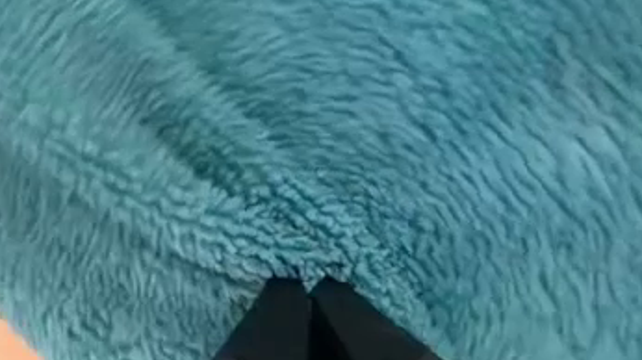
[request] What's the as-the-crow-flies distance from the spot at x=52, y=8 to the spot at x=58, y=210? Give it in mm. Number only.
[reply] 38
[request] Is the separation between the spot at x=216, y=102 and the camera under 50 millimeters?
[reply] no
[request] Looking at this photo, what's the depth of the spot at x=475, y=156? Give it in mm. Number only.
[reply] 102
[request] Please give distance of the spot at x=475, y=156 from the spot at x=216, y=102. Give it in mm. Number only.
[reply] 45
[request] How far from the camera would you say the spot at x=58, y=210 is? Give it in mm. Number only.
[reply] 113
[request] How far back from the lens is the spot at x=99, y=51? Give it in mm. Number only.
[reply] 108
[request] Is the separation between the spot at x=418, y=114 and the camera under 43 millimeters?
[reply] no
